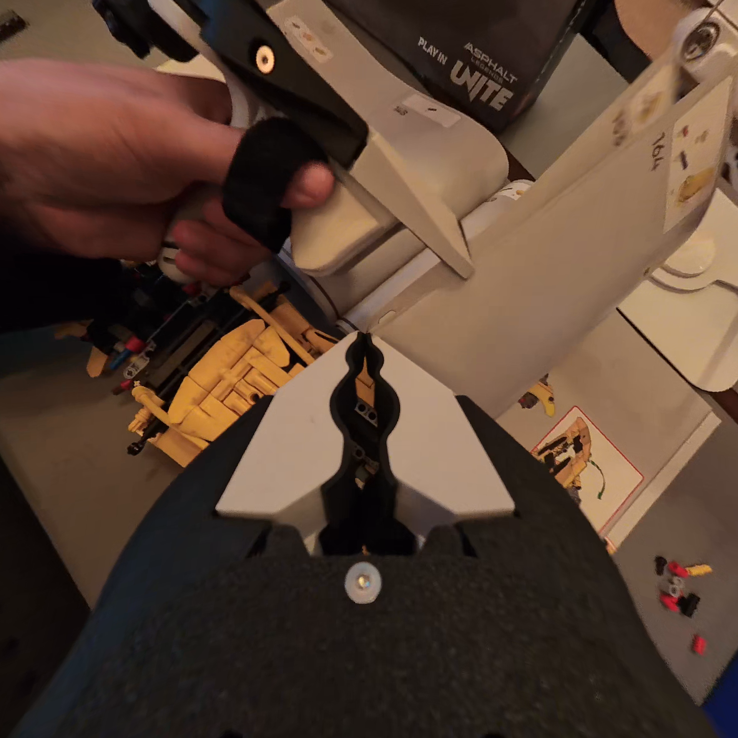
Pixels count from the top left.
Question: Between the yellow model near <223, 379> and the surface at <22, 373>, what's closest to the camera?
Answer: The yellow model near <223, 379>

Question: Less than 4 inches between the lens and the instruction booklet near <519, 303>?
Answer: Nope

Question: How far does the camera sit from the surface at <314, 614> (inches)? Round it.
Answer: Approx. 2 inches

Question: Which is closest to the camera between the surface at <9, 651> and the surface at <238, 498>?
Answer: The surface at <238, 498>

